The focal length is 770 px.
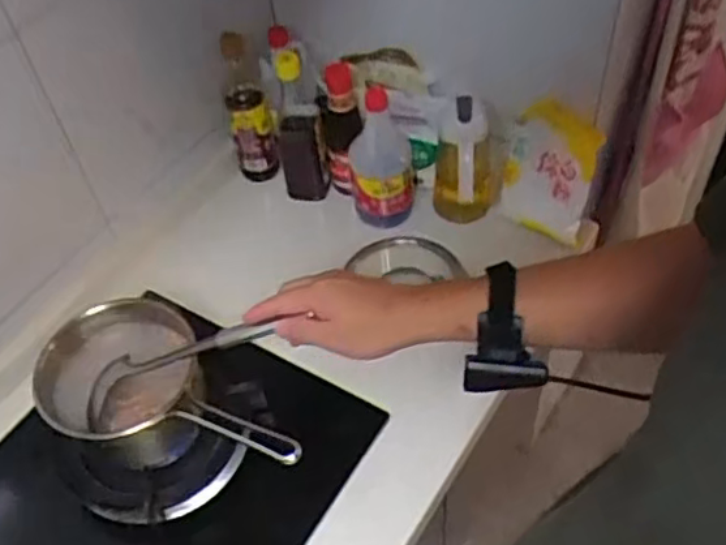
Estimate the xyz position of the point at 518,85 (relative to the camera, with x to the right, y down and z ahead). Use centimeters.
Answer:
(24.0, -29.0, 119.9)

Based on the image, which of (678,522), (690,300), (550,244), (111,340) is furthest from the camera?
(550,244)

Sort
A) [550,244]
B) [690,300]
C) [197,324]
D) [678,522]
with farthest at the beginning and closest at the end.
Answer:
[550,244] → [197,324] → [690,300] → [678,522]

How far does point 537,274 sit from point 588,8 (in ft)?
2.512

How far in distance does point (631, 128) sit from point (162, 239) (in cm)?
77.8

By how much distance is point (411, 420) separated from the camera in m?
0.978

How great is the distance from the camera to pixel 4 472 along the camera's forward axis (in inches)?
39.50

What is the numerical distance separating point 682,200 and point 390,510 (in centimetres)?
86.2

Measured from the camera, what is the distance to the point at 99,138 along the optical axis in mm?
1078

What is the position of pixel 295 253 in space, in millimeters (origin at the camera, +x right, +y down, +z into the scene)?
(-119, -33, 1358)

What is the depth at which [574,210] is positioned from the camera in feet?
3.709

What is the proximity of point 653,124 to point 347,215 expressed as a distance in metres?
0.521

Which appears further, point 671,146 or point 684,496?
point 671,146

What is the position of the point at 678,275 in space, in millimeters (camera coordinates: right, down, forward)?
(249, 3, 611)

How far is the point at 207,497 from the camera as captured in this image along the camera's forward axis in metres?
0.929

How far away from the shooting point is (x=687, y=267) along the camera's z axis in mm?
609

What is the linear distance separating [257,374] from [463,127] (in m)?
0.453

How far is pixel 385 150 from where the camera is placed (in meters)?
1.164

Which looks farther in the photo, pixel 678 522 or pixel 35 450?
pixel 35 450

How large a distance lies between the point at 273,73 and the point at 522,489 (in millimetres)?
1111

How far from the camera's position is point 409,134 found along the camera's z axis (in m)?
1.225

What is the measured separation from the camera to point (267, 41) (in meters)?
1.490
